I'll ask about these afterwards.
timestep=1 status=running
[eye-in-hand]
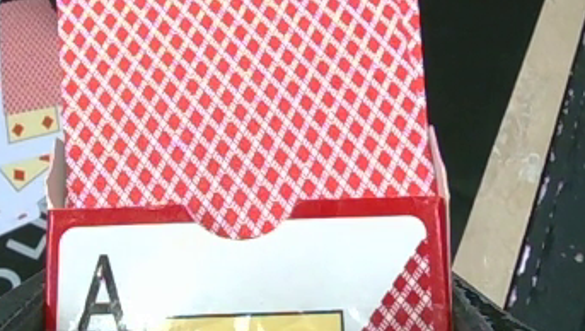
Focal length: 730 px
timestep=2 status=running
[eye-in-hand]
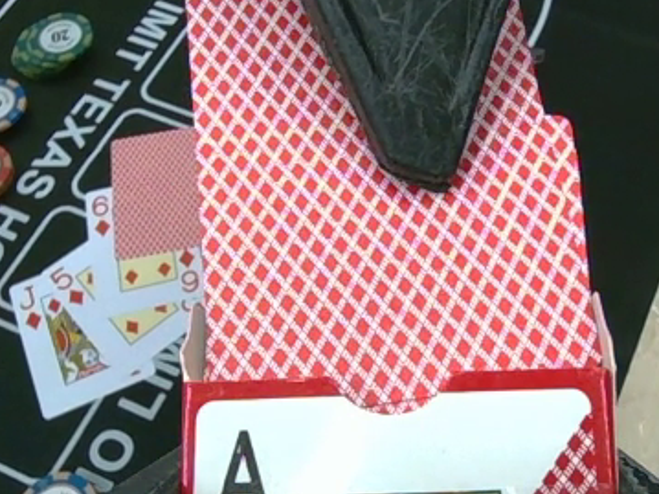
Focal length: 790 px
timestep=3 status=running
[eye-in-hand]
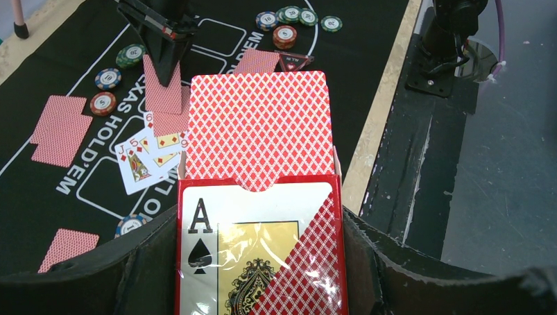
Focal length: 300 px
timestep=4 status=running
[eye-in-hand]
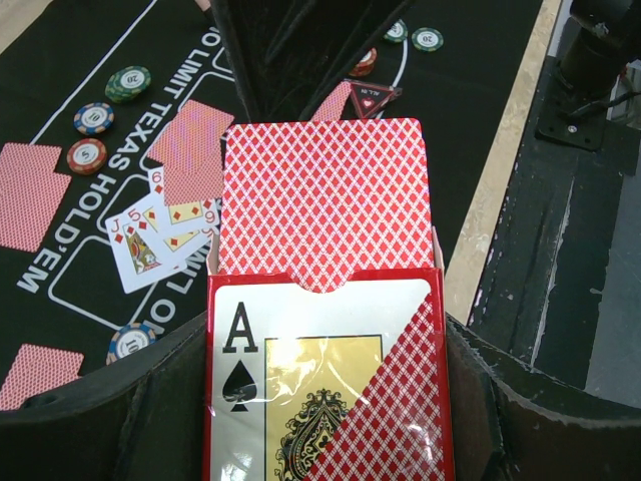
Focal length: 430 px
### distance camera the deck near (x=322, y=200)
12.6 cm

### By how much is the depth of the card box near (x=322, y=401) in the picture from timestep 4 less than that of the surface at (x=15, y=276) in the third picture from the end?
37.6 cm

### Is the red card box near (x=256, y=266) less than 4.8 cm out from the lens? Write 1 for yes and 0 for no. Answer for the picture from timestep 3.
0

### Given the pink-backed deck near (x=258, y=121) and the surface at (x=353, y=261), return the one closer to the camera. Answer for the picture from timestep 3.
the surface at (x=353, y=261)

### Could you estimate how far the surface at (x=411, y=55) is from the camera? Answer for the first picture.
12.9 cm

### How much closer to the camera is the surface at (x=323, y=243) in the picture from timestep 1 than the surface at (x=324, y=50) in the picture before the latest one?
41.2 cm

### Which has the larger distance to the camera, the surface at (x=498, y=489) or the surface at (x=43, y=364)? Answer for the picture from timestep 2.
the surface at (x=43, y=364)

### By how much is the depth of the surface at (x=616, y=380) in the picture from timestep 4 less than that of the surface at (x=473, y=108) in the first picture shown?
10.0 cm

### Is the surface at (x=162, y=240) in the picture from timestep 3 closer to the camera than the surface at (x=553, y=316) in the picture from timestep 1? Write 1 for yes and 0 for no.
1

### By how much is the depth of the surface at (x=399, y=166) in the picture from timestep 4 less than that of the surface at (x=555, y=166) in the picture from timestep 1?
30.9 cm

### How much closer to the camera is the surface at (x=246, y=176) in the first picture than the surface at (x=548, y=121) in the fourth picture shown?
34.5 cm

